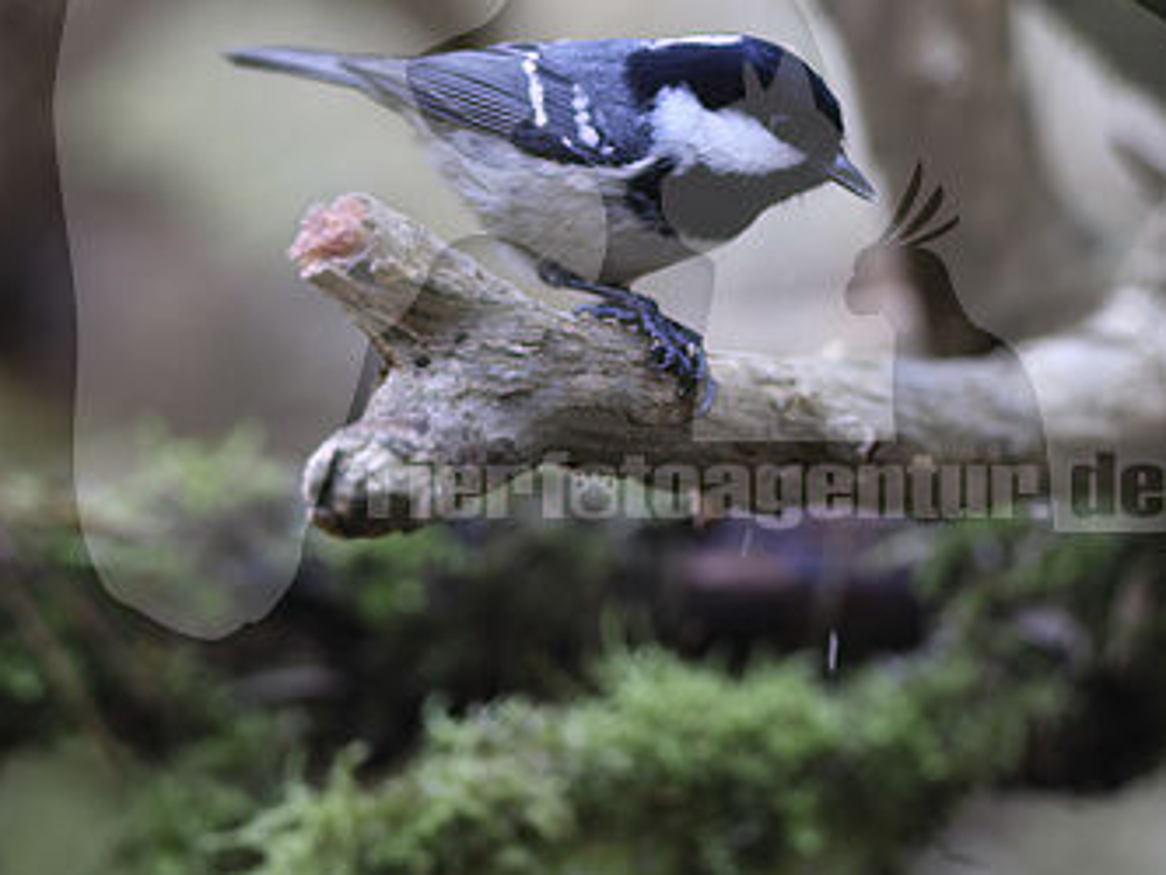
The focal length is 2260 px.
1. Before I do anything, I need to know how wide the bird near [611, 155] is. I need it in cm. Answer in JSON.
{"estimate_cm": 4.1}
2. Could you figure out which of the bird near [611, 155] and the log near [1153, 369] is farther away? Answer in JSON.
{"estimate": "log"}
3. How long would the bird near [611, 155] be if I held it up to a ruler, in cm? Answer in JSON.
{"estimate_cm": 10.0}
